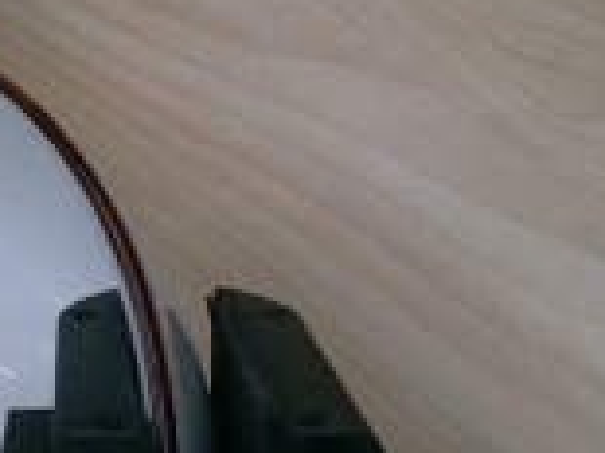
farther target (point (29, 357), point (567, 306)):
Point (567, 306)
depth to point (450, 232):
23.2 centimeters
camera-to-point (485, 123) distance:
24.3 centimeters
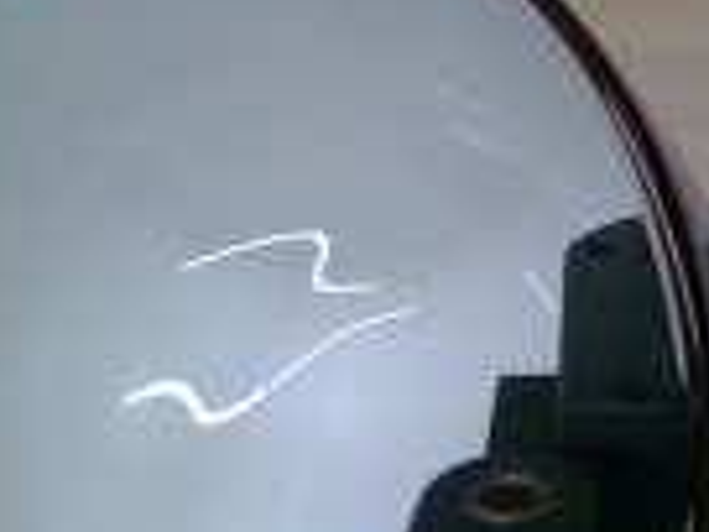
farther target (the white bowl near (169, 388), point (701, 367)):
The white bowl near (169, 388)
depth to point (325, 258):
18.0 centimeters
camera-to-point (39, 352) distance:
18.8 centimeters
